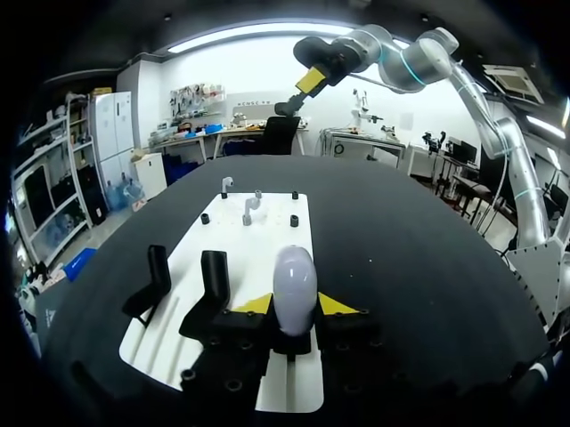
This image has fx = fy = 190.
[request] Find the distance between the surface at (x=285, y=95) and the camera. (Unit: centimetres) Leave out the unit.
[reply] 244.4
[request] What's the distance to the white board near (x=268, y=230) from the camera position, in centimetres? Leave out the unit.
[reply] 22.5
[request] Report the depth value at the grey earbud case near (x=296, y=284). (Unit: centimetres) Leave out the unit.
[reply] 8.9
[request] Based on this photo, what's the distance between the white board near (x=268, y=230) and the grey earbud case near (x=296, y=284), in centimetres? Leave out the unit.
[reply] 14.2
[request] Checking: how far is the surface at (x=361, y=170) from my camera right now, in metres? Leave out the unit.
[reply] 0.520
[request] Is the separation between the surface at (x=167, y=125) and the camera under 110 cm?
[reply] Nope
